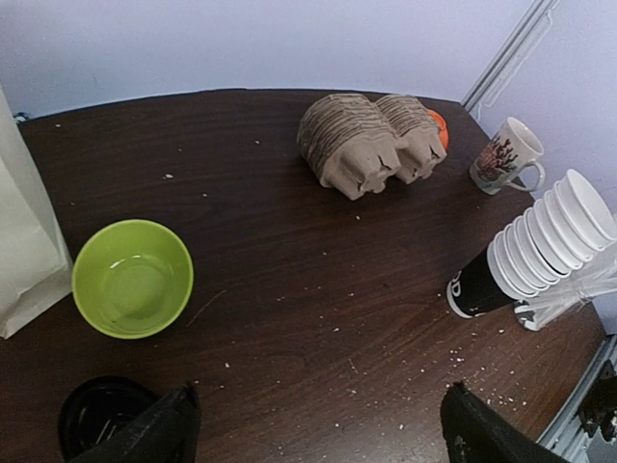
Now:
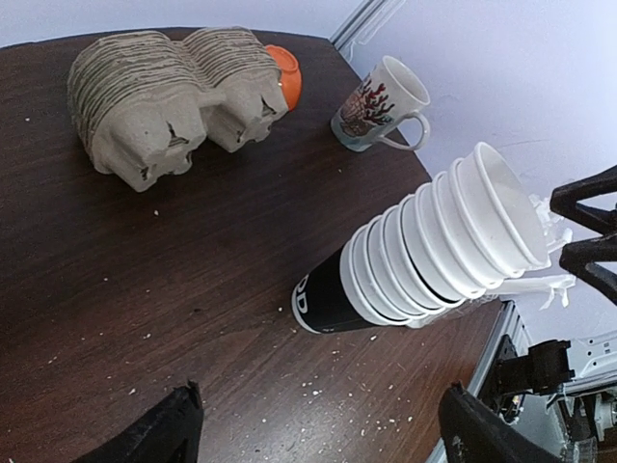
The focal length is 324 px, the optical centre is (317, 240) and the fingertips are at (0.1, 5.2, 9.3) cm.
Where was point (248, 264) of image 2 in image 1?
[418, 261]
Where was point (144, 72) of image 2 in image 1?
[364, 121]
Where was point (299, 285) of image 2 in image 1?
[453, 278]
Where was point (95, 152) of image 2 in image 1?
[325, 169]
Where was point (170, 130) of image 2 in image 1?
[380, 160]
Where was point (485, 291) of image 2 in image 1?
[583, 264]
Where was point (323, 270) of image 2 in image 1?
[472, 264]
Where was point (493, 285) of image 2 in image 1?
[588, 259]
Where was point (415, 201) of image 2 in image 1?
[534, 208]
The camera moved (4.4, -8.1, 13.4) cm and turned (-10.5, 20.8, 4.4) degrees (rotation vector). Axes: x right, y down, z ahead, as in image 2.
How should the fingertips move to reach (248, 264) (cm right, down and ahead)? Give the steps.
In image 1: (418, 261)
Lens distortion: small
With the camera's turn undone = (418, 261) rotated by (10.5, -20.8, -4.4) degrees = (296, 198)
Shift in y = 198 - 264 = -66 px
Pixels from centre = 198 - 240 = -42 px
Depth = (focal length * move down - pixels from centre * move ahead) / shift = (324 * (-8.1) - (-42) * 13.4) / (-66) = (-2624.4 - (-562.8)) / (-66) = -2061.6 / (-66) = 31.2 cm
Right of the camera: about -6.8 cm
Down from the camera: about 2.4 cm
From the fingertips = (right, down, depth) - fingertips = (-6.8, 2.4, 31.2) - (0.1, 5.2, 9.3) = (-6.9, -2.8, 21.9) cm
If I closed now, would that point be between the fingertips? no
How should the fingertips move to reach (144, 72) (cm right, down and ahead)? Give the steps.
In image 1: (364, 121)
Lens distortion: too large to triangulate
Depth by eye: about 20.0 cm
Right of the camera: about -13.2 cm
Down from the camera: about -12.8 cm
From the fingertips = (right, down, depth) - fingertips = (-13.2, -12.8, 20.0) - (0.1, 5.2, 9.3) = (-13.3, -18.0, 10.7) cm
If I closed now, would that point be between the fingertips? no
